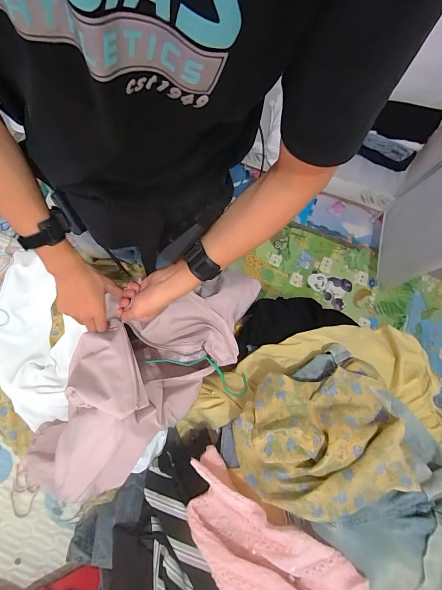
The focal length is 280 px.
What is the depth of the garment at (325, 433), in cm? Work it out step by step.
Endpoints: (231, 422), (417, 422)
Real span ≈ 31.3 cm
Span in the image = 417 − 231 = 186 px
Distance = focal length × real span / span in the image = 280 × 31.3 / 186 = 47.1 cm
